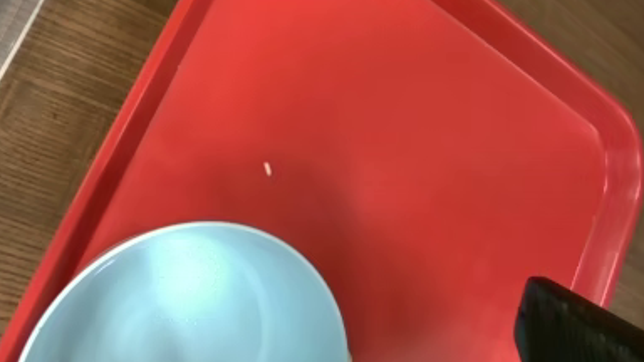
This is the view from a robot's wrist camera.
### The bowl @ (160, 314), left or right of the fingertips, and how much? Use cm. Count left as positive.
4.0

### Vertical offset of the bowl @ (160, 314) w.r.t. gripper axis, tool frame. Use cm. Count up as positive.
-10.1

### How far must the end effector move forward until its tips are level with the bowl @ (160, 314)? Use cm.
9.5

